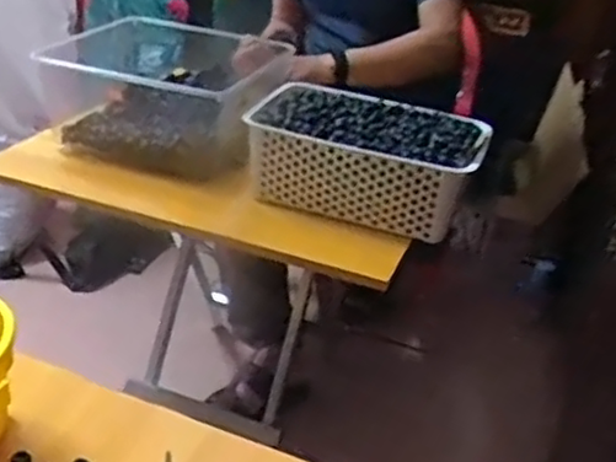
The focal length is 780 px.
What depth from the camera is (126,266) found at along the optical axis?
180.3cm

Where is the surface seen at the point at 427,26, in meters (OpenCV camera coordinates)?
(0.226, -0.388, 1.482)

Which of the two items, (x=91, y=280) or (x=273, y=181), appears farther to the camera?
(x=91, y=280)

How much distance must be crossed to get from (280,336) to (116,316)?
0.46 meters

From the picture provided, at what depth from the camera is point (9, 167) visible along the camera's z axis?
1131 millimetres

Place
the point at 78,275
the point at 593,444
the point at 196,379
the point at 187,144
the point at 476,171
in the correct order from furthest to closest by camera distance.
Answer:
1. the point at 78,275
2. the point at 196,379
3. the point at 593,444
4. the point at 187,144
5. the point at 476,171

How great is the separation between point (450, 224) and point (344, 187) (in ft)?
0.48

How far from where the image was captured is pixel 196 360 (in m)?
1.58

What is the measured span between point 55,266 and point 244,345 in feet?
1.66

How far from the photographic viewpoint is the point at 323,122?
1.05 m

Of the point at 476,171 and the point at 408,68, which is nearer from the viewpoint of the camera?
the point at 476,171

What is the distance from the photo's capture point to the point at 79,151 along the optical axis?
1.13 meters

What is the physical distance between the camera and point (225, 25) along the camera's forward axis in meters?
2.19

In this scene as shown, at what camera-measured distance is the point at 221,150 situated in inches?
42.53

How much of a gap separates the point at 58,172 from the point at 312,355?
0.65 meters

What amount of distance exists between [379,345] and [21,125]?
941 mm

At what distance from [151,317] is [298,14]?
0.77m

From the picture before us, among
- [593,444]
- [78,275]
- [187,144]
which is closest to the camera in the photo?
[187,144]

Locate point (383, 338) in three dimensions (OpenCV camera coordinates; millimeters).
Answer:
(146, 209, 1519)

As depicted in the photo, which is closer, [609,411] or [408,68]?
[609,411]

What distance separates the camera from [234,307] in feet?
5.11

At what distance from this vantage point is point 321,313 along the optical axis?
153.1cm

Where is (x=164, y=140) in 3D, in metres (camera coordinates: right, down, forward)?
(-0.200, -0.126, 1.082)
